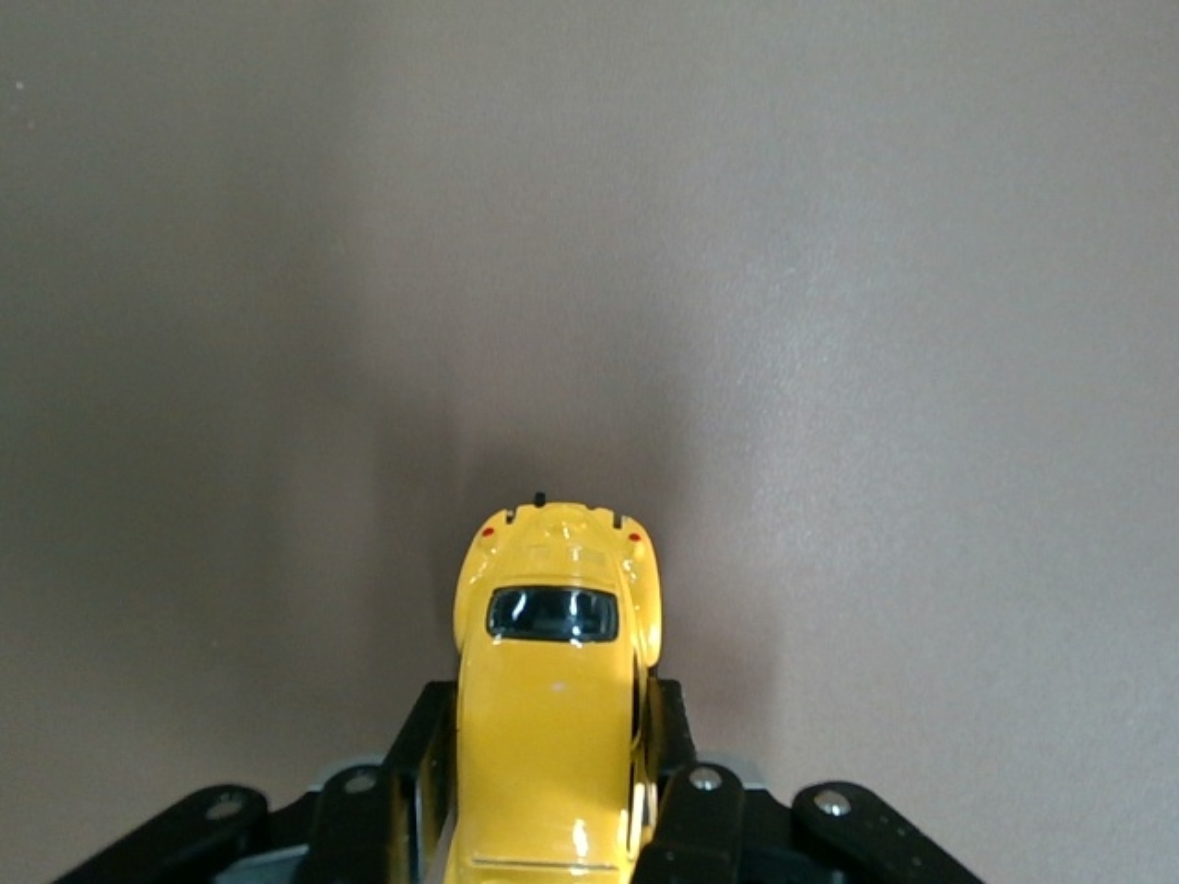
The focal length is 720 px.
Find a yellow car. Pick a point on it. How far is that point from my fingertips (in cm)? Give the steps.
Where the fingertips would meet: pixel (550, 719), depth ≈ 16.4 cm
Yellow car: pixel (559, 616), depth ≈ 14.0 cm
Forward = object depth − fingertip depth = 14.0 − 16.4 = -2.4 cm
Right of the fingertips ≈ 0.3 cm
Down from the fingertips ≈ -3.0 cm
Distance = √(forward² + right² + down²) = √((-2.4)² + 0.3² + (-3.0)²) = 3.9 cm
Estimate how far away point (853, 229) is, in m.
0.17
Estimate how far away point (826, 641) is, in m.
0.17
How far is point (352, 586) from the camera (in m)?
0.18
